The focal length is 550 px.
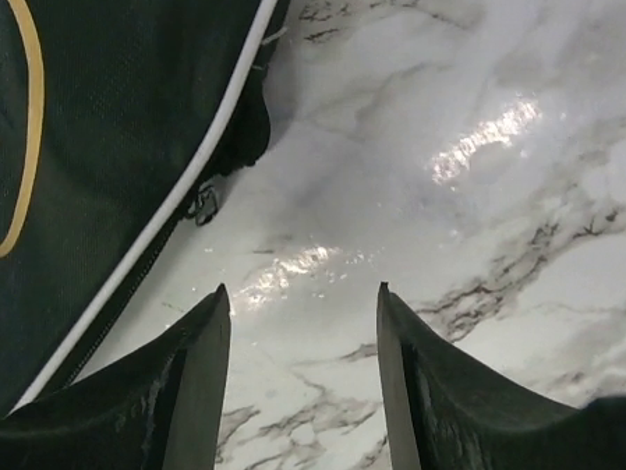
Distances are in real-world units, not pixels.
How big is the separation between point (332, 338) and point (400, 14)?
10.6 centimetres

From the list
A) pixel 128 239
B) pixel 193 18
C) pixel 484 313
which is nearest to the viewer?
pixel 193 18

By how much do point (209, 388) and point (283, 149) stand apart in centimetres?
7.4

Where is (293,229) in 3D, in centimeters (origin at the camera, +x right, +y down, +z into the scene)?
(-0.6, -0.2, 17.4)

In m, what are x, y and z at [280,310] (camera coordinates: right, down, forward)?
(-0.011, 0.025, 0.186)

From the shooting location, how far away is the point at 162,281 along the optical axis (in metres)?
0.183

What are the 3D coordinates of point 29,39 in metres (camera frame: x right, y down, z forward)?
(-0.074, -0.051, 0.142)

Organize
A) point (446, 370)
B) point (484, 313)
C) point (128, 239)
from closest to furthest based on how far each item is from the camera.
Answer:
point (446, 370)
point (128, 239)
point (484, 313)

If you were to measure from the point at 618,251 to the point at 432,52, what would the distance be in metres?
0.089

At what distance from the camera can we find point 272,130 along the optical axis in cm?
16.2

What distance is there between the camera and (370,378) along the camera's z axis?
0.196m

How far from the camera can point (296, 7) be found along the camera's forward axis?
0.149 meters

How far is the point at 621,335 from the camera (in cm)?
18.6

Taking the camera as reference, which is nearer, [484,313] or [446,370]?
[446,370]

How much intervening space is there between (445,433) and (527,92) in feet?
0.388

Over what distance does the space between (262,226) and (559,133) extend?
0.309 ft

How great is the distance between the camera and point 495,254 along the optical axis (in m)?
0.175

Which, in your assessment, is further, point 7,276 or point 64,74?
point 7,276

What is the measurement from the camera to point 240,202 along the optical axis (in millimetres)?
172

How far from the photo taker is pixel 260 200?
0.561 feet

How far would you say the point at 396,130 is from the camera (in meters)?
0.161

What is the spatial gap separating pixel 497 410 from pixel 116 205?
0.120 m
